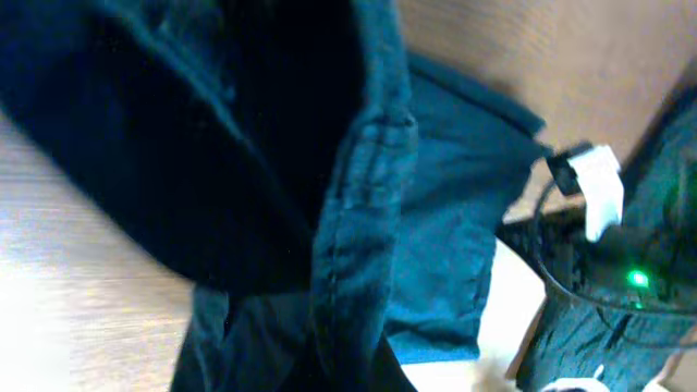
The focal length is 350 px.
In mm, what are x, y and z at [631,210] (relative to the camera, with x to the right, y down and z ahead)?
(379, 18, 471)

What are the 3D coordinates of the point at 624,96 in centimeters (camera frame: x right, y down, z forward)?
(33.5, -12.3, 42.6)

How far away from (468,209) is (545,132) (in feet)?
0.412

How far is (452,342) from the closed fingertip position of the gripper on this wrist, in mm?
358

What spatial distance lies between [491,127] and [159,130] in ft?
0.953

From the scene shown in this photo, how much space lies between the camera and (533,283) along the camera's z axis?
0.466 meters

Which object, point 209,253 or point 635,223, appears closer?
point 209,253

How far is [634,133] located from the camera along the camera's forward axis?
457 millimetres

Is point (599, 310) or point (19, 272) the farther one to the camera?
point (599, 310)

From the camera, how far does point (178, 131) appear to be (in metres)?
0.237

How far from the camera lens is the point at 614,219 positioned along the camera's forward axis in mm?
306

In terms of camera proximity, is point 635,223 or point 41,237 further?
point 635,223

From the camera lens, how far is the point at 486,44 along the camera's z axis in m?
0.319

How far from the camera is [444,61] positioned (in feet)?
1.007

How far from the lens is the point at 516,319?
47.4 centimetres

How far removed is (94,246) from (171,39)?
14.6cm

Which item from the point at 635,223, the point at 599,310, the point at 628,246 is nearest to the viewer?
the point at 628,246

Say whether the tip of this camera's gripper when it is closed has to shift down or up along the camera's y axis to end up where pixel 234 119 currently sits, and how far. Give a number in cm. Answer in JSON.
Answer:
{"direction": "up", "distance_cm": 8.8}

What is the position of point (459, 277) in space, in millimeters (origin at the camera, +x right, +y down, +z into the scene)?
(121, 89, 392)

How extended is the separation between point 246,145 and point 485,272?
303 millimetres

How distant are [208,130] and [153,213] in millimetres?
71

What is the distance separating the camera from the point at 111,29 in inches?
8.10

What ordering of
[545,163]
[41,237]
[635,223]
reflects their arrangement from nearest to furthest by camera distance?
[41,237] → [545,163] → [635,223]

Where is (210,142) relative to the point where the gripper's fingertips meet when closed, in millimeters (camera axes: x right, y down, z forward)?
(-96, -72, 151)

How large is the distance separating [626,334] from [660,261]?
0.464 m

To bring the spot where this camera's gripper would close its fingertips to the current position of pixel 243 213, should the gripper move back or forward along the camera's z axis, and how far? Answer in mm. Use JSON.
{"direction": "forward", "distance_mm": 168}

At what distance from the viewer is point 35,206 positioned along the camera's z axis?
0.216 m
